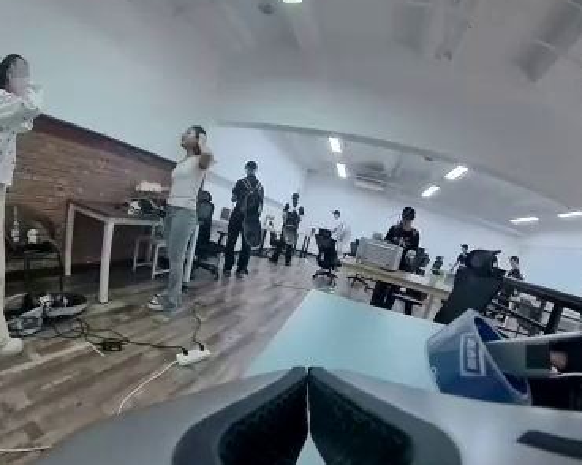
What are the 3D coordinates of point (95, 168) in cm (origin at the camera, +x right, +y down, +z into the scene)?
(-192.9, -66.7, 199.6)

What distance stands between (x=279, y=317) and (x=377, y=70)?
9.796ft

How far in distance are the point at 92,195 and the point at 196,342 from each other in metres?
1.838

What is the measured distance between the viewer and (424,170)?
4775mm

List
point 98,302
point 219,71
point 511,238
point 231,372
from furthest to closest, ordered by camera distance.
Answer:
point 511,238 → point 219,71 → point 98,302 → point 231,372

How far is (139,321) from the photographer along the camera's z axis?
60.77 inches

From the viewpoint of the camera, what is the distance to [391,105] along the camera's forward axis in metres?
2.390

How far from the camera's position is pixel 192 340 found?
1525 mm

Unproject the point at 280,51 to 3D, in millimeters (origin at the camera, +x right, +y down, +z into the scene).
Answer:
(-155, -2395, 2787)

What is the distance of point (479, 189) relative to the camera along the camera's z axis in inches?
173.85

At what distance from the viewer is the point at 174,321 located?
1708 mm

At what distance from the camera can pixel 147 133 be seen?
2350 millimetres

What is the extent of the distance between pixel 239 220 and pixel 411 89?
2.798 metres

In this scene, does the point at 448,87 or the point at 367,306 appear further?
the point at 448,87

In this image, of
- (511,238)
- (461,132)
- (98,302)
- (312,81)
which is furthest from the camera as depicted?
(511,238)

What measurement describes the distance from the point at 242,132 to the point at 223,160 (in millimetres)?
665

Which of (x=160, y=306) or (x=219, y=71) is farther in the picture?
(x=219, y=71)

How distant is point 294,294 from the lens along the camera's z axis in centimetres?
323.0

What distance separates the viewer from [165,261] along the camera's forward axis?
2.958 m

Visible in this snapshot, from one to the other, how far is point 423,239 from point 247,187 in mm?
3900

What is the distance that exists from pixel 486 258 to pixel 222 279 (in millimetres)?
2882

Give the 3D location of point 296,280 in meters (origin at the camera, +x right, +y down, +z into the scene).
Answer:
(0.092, 0.828, 4.032)

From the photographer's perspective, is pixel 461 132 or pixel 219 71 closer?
pixel 461 132
